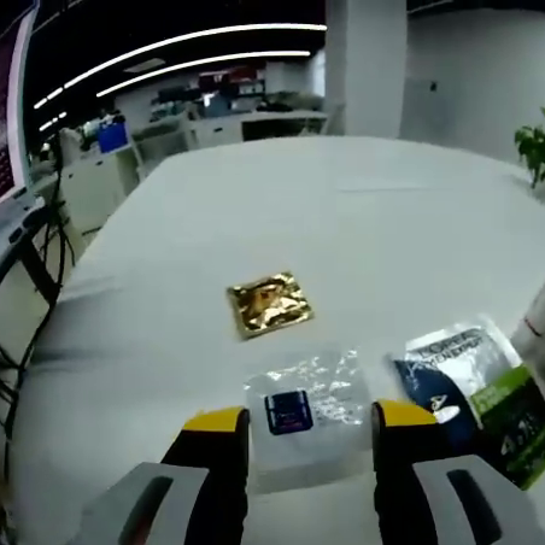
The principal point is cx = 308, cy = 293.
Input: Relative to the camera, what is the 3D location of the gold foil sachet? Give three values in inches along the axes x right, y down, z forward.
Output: (-1.2, 0.6, 8.8)
